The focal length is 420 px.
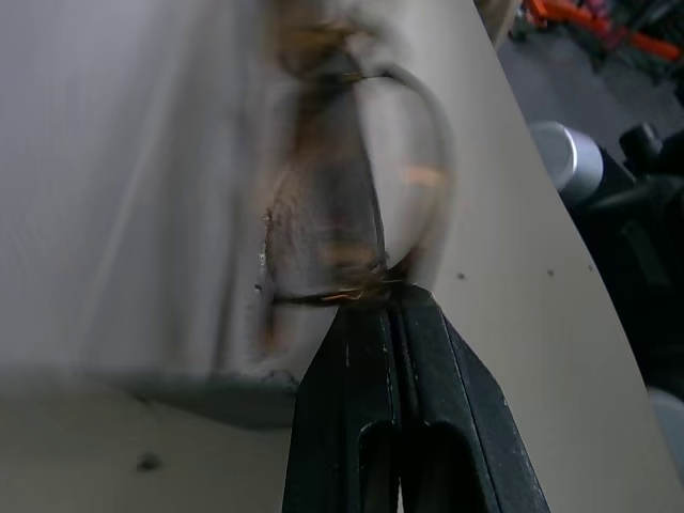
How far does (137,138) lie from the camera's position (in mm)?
131

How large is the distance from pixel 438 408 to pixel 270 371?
45 millimetres

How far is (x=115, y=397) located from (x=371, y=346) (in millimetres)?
64

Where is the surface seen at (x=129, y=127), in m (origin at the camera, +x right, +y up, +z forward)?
(-0.067, 0.042, 0.132)

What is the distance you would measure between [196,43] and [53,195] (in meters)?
0.07

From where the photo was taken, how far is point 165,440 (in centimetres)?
9.3

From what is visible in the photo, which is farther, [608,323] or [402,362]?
[608,323]

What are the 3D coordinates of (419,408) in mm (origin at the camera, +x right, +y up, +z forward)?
(11, -22, 61)

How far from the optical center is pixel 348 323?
0.07m

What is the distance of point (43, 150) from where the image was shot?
0.12 meters

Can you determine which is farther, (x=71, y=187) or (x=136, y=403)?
(x=71, y=187)

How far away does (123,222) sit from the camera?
11.6 centimetres

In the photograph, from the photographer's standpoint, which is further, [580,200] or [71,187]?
[580,200]

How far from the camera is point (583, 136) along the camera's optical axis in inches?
14.15

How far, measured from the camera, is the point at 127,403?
95 millimetres

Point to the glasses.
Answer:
(358, 203)

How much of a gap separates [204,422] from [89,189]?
7.4 cm

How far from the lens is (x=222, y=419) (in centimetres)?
9.5
